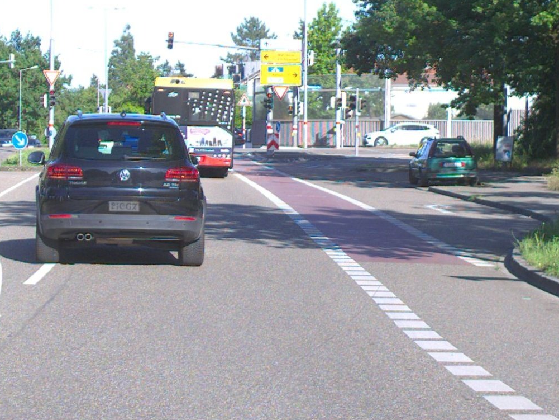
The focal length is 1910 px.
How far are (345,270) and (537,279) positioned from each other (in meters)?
2.10

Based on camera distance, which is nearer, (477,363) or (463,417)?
(463,417)

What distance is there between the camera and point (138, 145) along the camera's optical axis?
65.6ft

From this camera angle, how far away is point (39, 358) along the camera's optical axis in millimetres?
12708

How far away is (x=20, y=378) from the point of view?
1167cm

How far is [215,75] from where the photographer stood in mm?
57800

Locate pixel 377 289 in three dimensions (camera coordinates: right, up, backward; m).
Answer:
(0.95, -0.78, -18.70)

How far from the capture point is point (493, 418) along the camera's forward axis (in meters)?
10.6

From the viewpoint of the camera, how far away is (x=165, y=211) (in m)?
20.0

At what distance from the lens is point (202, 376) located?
12020 mm

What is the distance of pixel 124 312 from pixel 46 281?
3.15m

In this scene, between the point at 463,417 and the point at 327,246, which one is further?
the point at 327,246

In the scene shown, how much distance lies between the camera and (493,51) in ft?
190

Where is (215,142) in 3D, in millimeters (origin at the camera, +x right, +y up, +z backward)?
(-1940, 2016, -57803)

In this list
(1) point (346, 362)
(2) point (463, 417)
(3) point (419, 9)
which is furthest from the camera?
(3) point (419, 9)

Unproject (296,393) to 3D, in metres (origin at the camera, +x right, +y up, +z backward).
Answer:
(0.10, -1.08, -11.33)

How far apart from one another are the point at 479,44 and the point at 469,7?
93.3 inches

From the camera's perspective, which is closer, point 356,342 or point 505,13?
point 356,342

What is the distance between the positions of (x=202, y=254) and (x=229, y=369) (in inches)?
325

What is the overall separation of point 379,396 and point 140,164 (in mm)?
8767

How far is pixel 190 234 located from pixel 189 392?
865cm

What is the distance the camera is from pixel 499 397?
11414 mm

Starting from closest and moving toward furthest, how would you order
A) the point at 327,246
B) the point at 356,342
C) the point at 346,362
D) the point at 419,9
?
1. the point at 346,362
2. the point at 356,342
3. the point at 327,246
4. the point at 419,9
